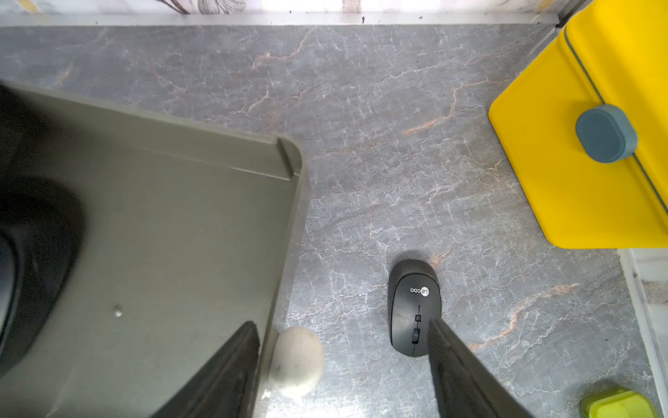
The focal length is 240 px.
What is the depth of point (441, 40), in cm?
37.6
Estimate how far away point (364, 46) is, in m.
0.366
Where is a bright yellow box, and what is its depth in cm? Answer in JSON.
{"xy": [597, 203], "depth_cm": 24.3}
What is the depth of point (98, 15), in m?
0.369
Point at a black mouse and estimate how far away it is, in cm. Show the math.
Position in the image: (414, 291)
Endpoints: (388, 308), (441, 308)
Span in the image = 441 - 388 = 53 px
Real span ≈ 5.8 cm
Depth = focal length · real span / span in the image = 240 · 5.8 / 53 = 26.3 cm
